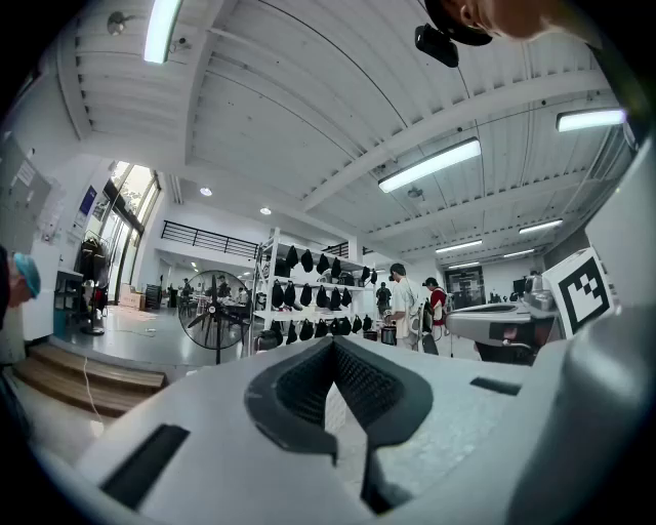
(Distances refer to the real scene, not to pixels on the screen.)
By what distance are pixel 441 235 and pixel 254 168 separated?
4369 millimetres

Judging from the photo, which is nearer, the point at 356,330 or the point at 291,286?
the point at 291,286

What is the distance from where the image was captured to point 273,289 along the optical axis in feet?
5.015

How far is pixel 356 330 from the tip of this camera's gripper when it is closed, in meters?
2.371

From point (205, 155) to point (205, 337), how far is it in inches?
88.41

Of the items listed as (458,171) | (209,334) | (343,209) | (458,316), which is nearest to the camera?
(458,316)

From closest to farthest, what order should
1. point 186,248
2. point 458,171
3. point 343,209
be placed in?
point 458,171
point 343,209
point 186,248

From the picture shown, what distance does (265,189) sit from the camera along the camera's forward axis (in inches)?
85.88

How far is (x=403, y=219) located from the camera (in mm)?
3057

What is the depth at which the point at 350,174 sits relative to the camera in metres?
1.814

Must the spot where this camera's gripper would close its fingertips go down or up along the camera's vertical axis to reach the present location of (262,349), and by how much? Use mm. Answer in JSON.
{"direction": "down", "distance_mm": 600}

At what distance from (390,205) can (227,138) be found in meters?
2.682

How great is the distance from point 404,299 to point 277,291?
1347 mm

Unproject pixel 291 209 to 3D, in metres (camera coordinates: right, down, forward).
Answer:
(-0.628, -0.831, 2.476)

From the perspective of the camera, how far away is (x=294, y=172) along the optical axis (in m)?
2.000

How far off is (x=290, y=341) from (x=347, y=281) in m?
1.377

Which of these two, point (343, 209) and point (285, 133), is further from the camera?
point (343, 209)

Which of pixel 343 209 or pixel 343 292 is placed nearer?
pixel 343 292

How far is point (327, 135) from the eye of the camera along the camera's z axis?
1.441 meters

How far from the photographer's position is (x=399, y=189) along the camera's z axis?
2199 mm

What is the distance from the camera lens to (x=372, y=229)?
353.8cm

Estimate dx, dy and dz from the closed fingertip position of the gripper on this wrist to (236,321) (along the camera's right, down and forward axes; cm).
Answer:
(-93.5, 56.7, 123.9)

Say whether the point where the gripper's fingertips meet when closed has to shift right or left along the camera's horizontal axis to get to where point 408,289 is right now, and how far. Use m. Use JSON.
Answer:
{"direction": "right", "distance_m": 0.868}

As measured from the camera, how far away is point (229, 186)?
1827mm

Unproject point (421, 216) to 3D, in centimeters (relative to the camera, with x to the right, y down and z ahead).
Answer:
(186.9, -86.2, 280.4)

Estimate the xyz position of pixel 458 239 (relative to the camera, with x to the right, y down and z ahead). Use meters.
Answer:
(3.586, -0.555, 3.545)

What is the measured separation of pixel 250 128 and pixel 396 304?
8.296 feet
